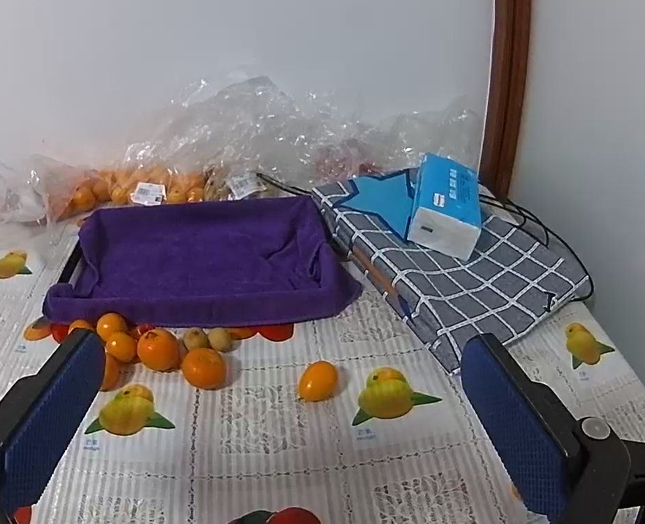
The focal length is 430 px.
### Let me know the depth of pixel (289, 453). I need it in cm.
33.8 centimeters

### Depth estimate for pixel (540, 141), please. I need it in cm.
68.3 centimeters

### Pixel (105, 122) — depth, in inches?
26.0 inches

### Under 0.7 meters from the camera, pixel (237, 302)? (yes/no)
yes

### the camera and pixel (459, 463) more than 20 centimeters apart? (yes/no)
yes

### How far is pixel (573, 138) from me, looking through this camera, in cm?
59.3 centimeters

